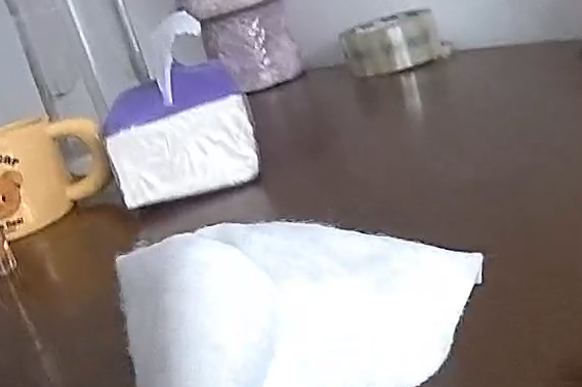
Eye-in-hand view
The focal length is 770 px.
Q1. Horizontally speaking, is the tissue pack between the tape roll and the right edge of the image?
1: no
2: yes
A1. 1: no

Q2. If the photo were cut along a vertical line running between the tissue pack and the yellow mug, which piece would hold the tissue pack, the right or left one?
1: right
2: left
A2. 1: right

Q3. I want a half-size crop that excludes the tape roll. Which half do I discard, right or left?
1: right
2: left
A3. 1: right

